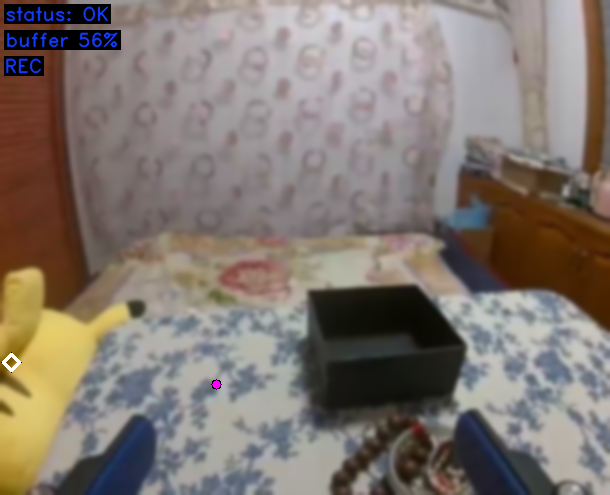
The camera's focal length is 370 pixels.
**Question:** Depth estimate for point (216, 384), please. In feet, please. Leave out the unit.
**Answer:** 1.1

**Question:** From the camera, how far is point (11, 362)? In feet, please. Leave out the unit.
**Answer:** 1.5

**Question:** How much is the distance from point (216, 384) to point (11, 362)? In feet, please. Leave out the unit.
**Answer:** 1.4

